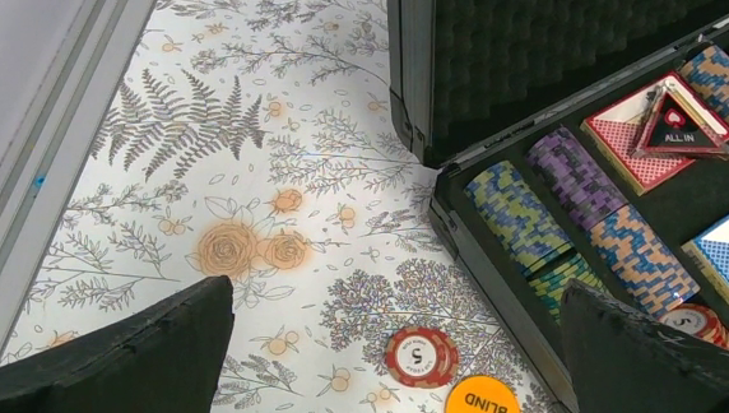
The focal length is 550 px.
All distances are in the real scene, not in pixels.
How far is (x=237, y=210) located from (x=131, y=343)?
312mm

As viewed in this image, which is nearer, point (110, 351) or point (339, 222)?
point (110, 351)

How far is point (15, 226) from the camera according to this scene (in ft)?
1.373

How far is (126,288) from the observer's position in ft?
1.241

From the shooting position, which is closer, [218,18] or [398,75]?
[398,75]

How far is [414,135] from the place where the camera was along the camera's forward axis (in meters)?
0.341

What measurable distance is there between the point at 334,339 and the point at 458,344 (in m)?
0.084

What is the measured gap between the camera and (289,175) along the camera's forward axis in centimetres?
41.8

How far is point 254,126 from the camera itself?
1.427ft

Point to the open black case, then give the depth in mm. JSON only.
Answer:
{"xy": [571, 10], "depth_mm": 352}

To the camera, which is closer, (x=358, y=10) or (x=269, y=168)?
(x=269, y=168)

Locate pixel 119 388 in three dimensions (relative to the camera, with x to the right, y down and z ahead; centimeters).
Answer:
(-4.0, 3.0, 9.1)

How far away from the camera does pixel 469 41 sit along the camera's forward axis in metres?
0.320

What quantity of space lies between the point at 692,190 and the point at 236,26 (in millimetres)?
381

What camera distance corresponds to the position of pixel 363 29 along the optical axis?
1.576 feet

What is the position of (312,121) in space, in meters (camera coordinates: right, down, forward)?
(-0.040, -0.067, 0.439)

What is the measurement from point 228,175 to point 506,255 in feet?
0.696

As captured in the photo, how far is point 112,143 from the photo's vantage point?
426 mm
